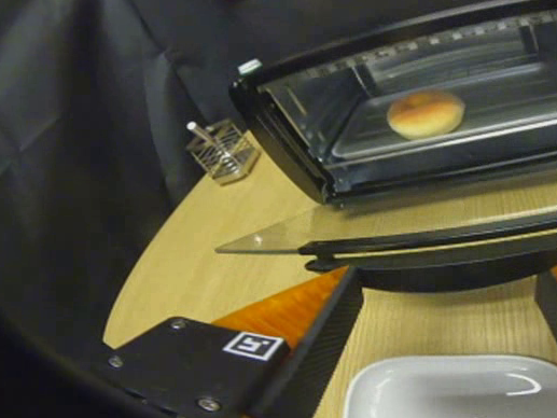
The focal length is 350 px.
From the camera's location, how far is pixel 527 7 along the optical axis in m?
0.14

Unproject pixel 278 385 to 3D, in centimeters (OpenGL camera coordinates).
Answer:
(-0.6, -5.3, -8.5)

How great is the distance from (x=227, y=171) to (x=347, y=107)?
26.8 centimetres

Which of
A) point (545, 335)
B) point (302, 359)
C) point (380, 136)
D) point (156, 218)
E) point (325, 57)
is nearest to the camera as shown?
point (302, 359)

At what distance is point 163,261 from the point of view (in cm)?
54.2

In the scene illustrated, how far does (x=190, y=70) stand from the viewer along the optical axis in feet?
3.07

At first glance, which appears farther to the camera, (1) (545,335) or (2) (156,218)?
(2) (156,218)

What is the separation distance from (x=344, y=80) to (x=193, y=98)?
0.72m

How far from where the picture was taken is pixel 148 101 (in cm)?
91.8

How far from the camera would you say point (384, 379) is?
0.20 metres

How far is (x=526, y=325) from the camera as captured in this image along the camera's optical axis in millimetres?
170

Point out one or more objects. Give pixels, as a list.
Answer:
- toaster oven [457,89]

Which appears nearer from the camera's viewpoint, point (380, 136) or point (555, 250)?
point (555, 250)

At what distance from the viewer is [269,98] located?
0.28 m

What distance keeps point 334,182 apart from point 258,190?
201 millimetres

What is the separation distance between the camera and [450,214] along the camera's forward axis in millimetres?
274

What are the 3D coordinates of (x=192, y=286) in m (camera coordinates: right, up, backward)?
(-0.120, -0.112, -0.439)

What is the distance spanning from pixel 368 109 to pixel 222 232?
0.27 m
